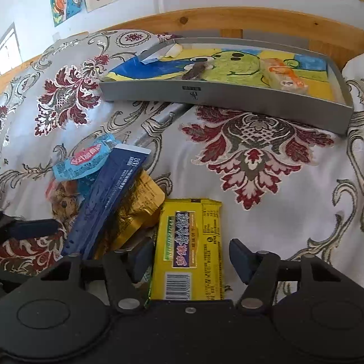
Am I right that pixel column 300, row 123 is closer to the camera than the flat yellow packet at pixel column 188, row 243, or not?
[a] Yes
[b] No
b
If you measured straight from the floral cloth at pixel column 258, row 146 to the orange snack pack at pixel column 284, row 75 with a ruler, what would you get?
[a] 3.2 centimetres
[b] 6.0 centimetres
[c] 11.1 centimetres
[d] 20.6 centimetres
c
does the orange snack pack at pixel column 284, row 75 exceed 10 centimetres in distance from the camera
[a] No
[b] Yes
b
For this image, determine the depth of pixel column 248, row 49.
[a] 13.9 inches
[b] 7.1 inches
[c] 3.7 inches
a
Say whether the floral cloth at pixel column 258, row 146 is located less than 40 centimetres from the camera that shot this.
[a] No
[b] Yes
b
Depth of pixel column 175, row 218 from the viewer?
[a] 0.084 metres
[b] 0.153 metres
b
